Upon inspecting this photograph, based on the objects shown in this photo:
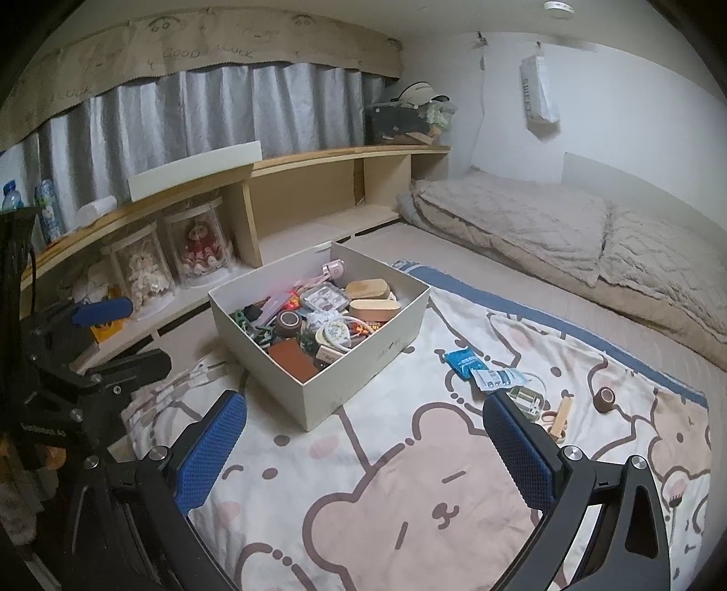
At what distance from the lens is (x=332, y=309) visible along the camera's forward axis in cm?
50.6

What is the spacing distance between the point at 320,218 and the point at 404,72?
0.963 meters

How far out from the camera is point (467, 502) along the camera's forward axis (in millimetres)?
275

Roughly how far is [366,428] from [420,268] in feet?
1.625

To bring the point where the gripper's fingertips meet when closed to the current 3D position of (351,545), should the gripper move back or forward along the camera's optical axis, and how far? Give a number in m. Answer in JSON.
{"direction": "forward", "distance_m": 0.107}

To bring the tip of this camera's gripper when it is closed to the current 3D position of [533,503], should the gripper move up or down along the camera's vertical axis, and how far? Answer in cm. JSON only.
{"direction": "down", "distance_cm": 2.3}

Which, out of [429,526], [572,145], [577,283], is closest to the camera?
[429,526]

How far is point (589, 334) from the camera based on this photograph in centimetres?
51.9

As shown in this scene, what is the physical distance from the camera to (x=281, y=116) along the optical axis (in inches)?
32.03

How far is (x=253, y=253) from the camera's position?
697mm

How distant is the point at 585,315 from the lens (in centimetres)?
60.2

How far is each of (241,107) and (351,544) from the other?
1154mm

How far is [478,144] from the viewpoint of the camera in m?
1.063

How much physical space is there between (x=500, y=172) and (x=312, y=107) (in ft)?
2.838

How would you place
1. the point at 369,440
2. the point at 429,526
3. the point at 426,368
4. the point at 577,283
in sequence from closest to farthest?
1. the point at 429,526
2. the point at 369,440
3. the point at 426,368
4. the point at 577,283

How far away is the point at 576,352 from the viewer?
0.430 metres

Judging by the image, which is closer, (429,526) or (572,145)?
(429,526)

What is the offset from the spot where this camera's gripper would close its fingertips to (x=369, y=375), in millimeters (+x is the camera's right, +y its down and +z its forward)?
(3, 66, 315)

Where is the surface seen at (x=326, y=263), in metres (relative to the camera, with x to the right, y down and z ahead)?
(-0.094, -0.113, 0.638)

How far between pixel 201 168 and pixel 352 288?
411 millimetres

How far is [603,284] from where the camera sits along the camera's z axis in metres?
0.627

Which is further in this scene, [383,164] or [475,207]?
[383,164]

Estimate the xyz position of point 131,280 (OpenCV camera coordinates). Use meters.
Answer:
(-0.584, -0.078, 0.510)

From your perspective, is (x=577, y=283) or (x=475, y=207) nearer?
(x=577, y=283)

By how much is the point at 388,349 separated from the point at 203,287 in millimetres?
536

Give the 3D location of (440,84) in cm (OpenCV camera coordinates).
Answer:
(36.1, -111.6, 100.1)

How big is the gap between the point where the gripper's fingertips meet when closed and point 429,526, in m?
0.260
